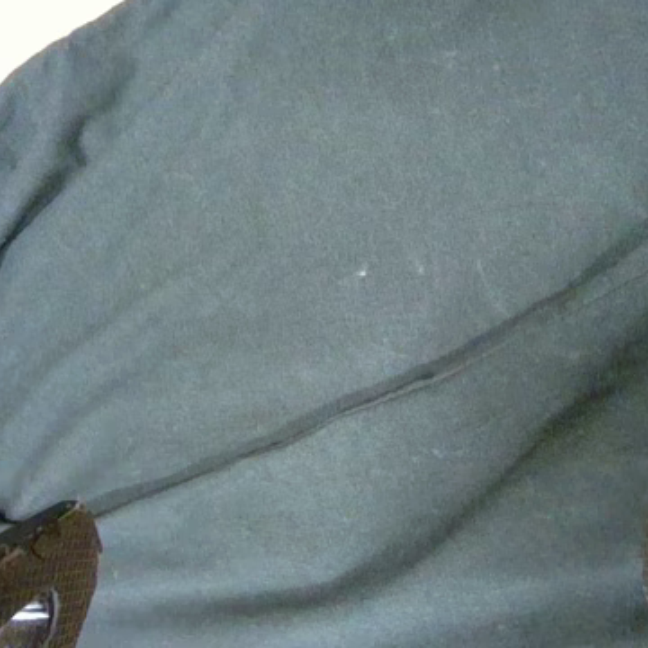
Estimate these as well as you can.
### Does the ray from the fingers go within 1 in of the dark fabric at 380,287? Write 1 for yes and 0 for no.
1

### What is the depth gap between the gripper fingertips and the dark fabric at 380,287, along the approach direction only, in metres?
0.149 m

